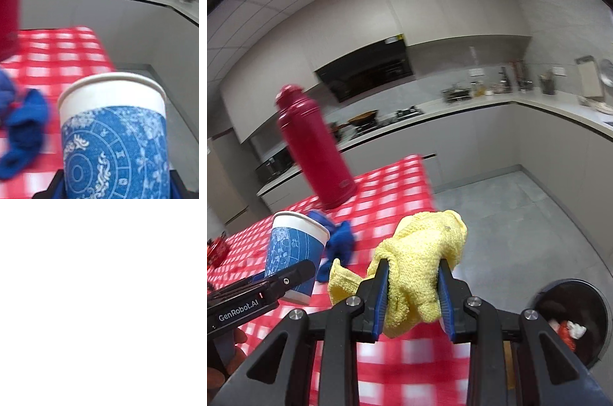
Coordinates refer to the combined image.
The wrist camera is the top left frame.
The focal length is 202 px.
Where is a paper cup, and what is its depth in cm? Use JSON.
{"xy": [114, 161], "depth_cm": 8.4}
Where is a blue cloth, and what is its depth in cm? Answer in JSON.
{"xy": [23, 140], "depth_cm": 21.4}
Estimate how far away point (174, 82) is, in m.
1.761
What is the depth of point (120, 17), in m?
1.598
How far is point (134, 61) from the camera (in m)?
2.032
